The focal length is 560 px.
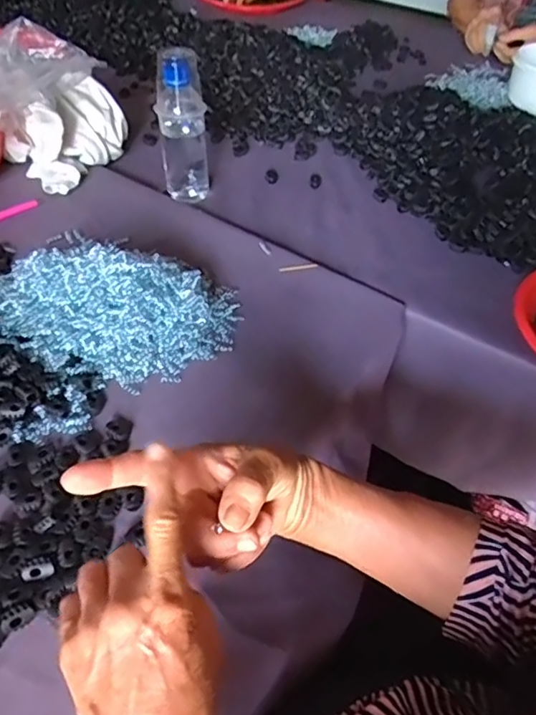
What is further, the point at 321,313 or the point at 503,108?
the point at 503,108

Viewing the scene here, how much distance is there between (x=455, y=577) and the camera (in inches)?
14.71

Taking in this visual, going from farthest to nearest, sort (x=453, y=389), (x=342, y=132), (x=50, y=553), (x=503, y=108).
(x=503, y=108), (x=342, y=132), (x=453, y=389), (x=50, y=553)

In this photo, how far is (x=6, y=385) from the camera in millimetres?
490

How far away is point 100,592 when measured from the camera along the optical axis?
0.288 metres

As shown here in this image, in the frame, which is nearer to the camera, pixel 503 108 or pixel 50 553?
pixel 50 553

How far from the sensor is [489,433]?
68.8 cm

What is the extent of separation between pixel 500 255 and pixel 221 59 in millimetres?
626

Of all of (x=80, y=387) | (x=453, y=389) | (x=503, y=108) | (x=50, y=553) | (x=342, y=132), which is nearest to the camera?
(x=50, y=553)

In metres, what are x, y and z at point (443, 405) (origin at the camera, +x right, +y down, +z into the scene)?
(0.222, 0.060, 0.701)

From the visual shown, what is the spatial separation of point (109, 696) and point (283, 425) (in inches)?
12.33

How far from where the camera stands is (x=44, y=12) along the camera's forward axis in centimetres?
114.1

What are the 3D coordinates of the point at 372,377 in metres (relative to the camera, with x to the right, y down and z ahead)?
(0.110, 0.022, 0.587)

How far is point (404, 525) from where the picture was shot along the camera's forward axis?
385 millimetres

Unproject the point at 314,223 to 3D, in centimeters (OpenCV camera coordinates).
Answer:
(6.4, -18.2, 75.8)

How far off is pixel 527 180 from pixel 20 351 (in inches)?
29.92

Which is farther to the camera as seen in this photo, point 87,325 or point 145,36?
point 145,36

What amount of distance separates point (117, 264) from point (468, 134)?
24.92 inches

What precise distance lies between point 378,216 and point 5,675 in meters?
0.666

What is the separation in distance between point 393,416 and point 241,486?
1.599 feet

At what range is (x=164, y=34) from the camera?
107.1 centimetres

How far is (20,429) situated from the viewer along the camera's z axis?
485mm

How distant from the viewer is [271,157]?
33.98 inches
